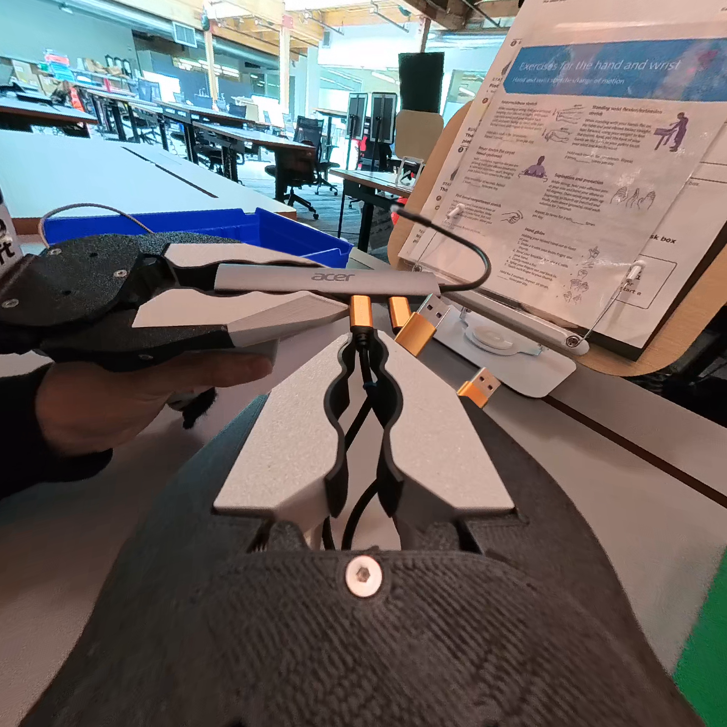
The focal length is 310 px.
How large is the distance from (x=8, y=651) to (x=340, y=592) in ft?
0.744

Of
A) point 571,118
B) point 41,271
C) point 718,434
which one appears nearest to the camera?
point 41,271

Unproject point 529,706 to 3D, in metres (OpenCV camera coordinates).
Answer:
(0.021, 0.043, 0.038)

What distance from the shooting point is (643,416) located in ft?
1.300

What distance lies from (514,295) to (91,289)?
0.352 metres

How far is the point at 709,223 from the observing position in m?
0.267

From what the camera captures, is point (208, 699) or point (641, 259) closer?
point (208, 699)

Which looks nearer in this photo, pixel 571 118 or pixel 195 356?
pixel 195 356

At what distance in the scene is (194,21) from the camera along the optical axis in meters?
4.752

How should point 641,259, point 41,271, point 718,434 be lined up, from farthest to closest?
point 718,434 > point 641,259 > point 41,271

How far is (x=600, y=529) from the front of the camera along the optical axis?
258 mm

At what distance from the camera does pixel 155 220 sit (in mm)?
406

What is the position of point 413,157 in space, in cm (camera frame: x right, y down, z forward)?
(29.5, -122.2, 180.8)

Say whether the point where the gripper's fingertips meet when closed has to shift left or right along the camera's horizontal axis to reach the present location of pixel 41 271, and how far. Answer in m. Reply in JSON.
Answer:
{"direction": "left", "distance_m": 0.155}

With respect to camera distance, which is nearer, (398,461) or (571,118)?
(398,461)

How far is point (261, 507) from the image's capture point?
0.208 ft

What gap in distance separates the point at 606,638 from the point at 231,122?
16.329ft

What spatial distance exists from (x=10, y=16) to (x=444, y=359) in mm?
7101

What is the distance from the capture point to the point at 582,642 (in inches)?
1.69

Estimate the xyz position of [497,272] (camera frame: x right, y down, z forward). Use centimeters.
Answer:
(15.2, -10.3, 34.6)

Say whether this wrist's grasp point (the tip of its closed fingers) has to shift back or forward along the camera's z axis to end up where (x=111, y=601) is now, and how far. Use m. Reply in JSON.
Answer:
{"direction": "back", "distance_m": 0.103}

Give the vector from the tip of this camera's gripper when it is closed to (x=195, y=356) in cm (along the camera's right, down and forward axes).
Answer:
(-9.3, 1.0, 1.6)

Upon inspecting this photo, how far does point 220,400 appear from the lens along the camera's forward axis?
302 mm

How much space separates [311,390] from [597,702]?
0.081m

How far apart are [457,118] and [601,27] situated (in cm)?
15.2

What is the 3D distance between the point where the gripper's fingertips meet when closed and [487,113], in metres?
0.391

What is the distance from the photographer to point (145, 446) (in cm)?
25.0
